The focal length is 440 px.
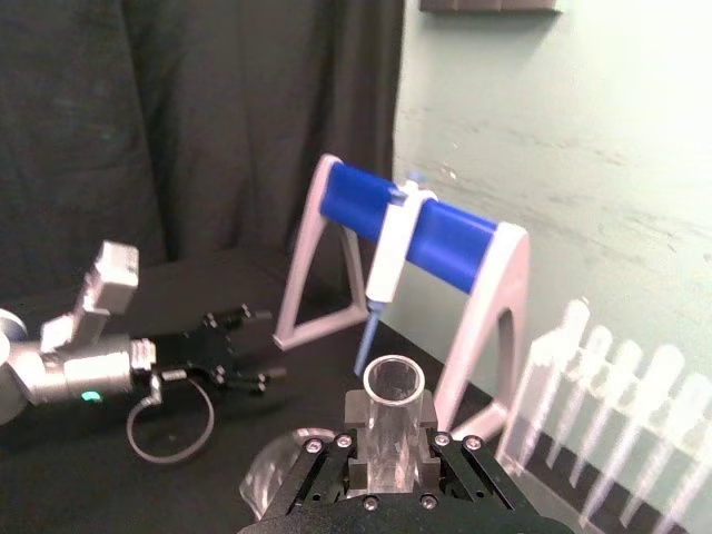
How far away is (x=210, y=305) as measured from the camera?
730 millimetres

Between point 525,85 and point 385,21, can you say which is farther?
point 385,21

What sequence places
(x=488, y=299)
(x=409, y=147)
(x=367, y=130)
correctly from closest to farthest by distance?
(x=488, y=299) → (x=367, y=130) → (x=409, y=147)

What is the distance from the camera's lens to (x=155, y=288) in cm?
76.3

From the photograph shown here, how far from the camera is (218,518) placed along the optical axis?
1.355ft

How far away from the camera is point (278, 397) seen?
56.1cm

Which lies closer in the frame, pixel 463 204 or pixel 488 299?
pixel 488 299

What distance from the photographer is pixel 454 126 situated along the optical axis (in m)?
0.87

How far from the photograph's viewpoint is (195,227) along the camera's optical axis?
866 millimetres

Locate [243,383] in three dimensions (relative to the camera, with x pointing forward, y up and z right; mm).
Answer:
(450, -119, -115)

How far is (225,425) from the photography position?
0.51 m

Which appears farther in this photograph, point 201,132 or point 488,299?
point 201,132

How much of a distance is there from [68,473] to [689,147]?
2.779ft

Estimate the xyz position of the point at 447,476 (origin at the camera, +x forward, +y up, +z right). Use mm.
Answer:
(130, -62, 28)

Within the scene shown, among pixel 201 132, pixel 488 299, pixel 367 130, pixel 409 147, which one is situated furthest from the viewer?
pixel 409 147

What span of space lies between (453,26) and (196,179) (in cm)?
56.2

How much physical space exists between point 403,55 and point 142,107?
52.8cm

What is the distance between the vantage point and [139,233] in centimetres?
78.9

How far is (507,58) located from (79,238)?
0.79 m

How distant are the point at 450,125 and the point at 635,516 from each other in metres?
0.70

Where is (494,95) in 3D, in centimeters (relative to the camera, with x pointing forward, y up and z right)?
(78.9, 31.3, 25.2)

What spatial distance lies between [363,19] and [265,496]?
0.78 meters

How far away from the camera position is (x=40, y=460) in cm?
45.3
